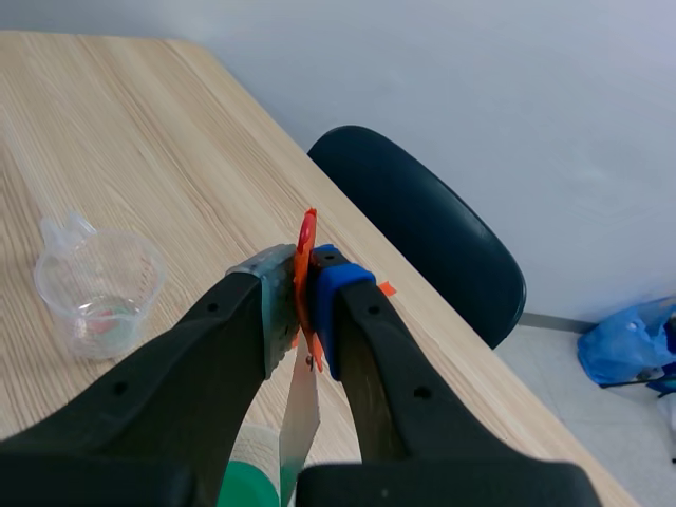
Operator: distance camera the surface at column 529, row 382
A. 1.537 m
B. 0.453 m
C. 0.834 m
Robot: A.
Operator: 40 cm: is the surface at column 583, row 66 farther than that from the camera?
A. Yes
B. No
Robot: A.
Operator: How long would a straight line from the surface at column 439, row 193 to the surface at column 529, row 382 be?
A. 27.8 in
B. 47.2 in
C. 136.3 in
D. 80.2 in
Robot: B.
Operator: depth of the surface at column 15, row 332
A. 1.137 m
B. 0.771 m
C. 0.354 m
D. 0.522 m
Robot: C.
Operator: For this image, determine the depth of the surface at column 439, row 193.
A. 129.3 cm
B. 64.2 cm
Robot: B.
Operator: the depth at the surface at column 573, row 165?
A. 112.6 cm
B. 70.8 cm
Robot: A.
